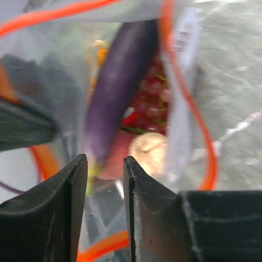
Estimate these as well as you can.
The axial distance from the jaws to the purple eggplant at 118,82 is 0.091 metres.
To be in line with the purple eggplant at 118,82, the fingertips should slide 0.010 metres right.
